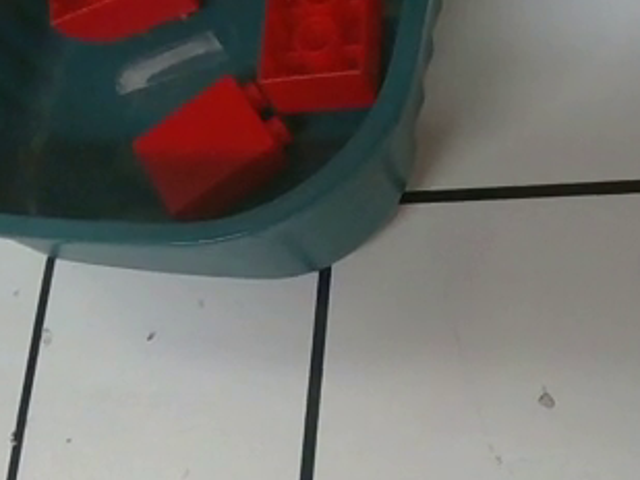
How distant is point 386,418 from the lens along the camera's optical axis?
22.5 cm

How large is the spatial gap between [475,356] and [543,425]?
25 mm

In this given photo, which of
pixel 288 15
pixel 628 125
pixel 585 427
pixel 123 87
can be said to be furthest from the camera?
pixel 123 87

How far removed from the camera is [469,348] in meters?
0.226

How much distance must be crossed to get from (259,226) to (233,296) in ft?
0.242

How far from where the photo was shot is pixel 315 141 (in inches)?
10.13

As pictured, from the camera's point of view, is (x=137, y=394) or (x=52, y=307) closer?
(x=137, y=394)

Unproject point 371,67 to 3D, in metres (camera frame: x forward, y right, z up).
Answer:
(0.243, 0.014, 0.049)

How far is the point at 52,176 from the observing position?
281 mm

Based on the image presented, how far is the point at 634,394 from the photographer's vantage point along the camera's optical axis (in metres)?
0.210

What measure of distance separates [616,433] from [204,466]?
4.40 inches

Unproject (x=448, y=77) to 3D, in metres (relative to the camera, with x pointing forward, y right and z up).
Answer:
(0.258, 0.038, 0.049)

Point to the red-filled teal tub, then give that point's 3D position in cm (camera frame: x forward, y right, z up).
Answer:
(170, 234), at (18.7, -3.5, 0.1)

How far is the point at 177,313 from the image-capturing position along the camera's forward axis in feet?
0.837

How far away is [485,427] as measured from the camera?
217 millimetres

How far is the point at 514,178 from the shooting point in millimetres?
240

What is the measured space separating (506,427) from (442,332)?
0.031 meters

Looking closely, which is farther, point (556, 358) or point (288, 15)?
point (288, 15)
